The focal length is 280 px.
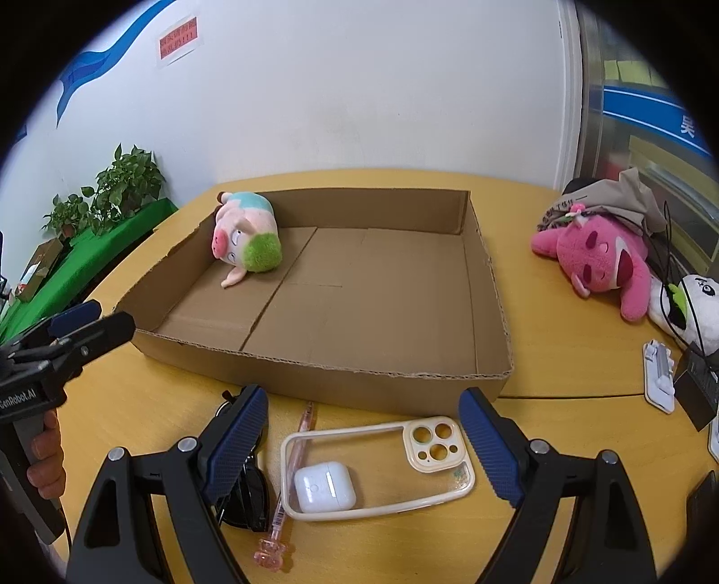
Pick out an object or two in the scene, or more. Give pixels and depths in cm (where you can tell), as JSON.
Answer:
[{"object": "pink pen", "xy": [278, 519], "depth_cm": 16.4}, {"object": "white earbud case", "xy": [324, 487], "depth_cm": 17.3}, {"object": "panda plush", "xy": [705, 315]}, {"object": "pink plush", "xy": [597, 256]}, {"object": "clear phone case", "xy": [382, 467]}]

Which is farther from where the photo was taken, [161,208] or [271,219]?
[161,208]

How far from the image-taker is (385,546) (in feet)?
0.49

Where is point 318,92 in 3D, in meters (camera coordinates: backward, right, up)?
(-0.684, -0.140, 0.709)

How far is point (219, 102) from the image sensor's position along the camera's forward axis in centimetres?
71.8

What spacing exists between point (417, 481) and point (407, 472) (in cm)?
1.2

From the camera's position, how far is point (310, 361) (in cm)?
28.1

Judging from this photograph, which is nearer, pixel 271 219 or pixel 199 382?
pixel 199 382

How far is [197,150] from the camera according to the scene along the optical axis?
2.848ft

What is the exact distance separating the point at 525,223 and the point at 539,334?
1.141 feet

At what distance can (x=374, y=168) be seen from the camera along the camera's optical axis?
2.794ft

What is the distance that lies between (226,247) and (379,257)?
22.8 centimetres

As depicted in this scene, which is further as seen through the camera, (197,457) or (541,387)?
(541,387)

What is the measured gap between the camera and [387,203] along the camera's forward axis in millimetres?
443

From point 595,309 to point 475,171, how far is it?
0.67 metres

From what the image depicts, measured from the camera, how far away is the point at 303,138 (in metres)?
0.81

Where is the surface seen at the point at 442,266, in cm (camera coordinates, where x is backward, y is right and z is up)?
(-38.6, 11.7, 6.5)

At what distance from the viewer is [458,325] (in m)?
0.30
